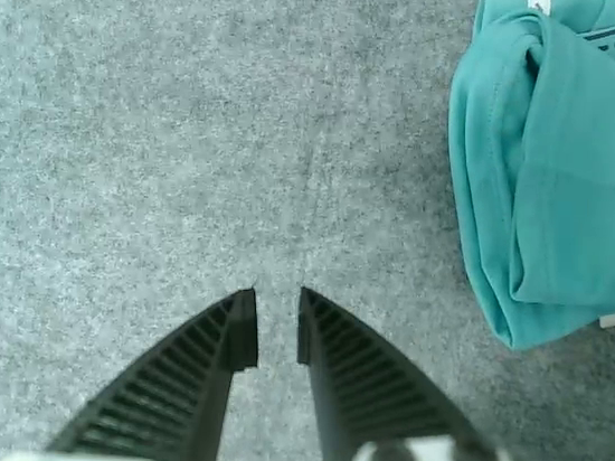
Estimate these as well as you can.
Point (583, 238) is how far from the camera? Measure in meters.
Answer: 0.216 meters
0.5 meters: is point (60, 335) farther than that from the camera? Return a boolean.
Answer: false
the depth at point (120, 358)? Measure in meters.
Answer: 0.278 meters
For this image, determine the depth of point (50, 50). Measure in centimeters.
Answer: 28.4 centimeters
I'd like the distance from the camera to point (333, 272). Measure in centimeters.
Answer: 26.3 centimeters
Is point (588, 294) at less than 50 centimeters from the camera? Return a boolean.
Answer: true
